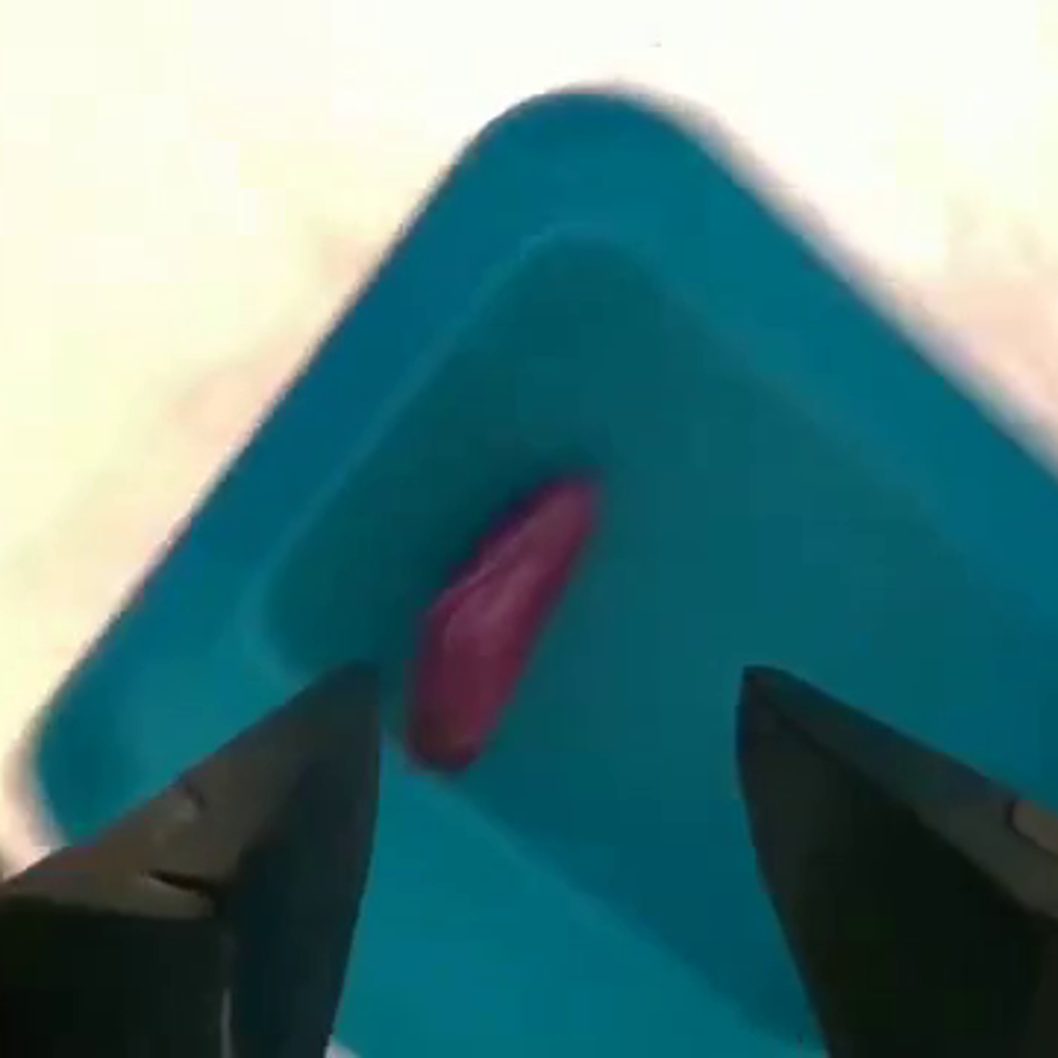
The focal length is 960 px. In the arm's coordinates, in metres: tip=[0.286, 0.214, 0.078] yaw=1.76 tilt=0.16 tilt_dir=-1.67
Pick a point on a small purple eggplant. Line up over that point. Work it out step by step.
Small purple eggplant: pixel (489, 615)
Where the gripper would land: (592, 517)
Error right in the picture ≈ -0.017 m
Error up in the picture ≈ -0.016 m
Picture right, in the arm's axes = (cos(yaw), sin(yaw)) = (cos(1.76), sin(1.76)) = (-0.188, 0.982)
Picture up, in the arm's axes = (-sin(yaw), cos(yaw)) = (-0.982, -0.188)
Move = error right · picture right + error up · picture up = -0.017 · (-0.188, 0.982) + (-0.016) · (-0.982, -0.188) = (0.019, -0.014) m
Goal = tip + move = (0.286, 0.214) + (0.019, -0.014) = (0.305, 0.200) m
Distance to move = √(0.019² + (-0.014)²) = 0.024 m
Lined up already (within 0.02 m)? 0.024 ≥ 0.02, so no
